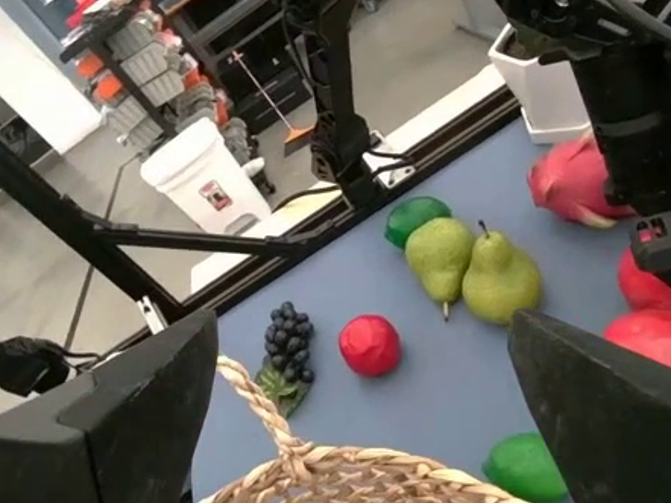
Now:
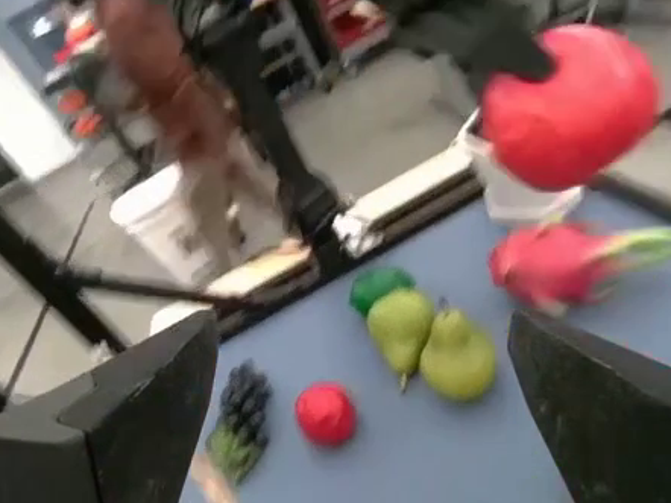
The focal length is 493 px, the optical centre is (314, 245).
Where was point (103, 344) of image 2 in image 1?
[146, 300]
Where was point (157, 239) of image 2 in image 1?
[190, 194]
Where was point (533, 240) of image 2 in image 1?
[574, 156]
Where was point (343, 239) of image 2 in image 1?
[375, 172]
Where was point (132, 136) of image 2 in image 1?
[152, 97]
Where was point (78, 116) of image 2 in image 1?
[97, 79]
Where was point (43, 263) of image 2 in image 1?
[80, 221]
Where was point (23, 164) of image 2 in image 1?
[51, 136]
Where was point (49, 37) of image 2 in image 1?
[59, 2]
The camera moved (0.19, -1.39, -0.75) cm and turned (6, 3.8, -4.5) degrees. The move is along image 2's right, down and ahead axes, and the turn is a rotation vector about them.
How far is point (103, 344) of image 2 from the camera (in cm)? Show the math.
Match in image 1: (146, 300)
Lens distortion: small
With the camera's turn undone = (146, 300) rotated by (-6, -3.8, 4.5) degrees = (99, 340)
Disparity in x = 99 - 103 = -4 px, too small to triangulate
Depth: about 72.5 cm
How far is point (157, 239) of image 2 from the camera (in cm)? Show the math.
Match in image 1: (190, 194)
Lens distortion: small
With the camera's turn undone = (190, 194) rotated by (-6, -3.8, 4.5) degrees = (158, 234)
Disparity in y = 234 - 239 = -5 px, too small to triangulate
Depth: about 243.0 cm
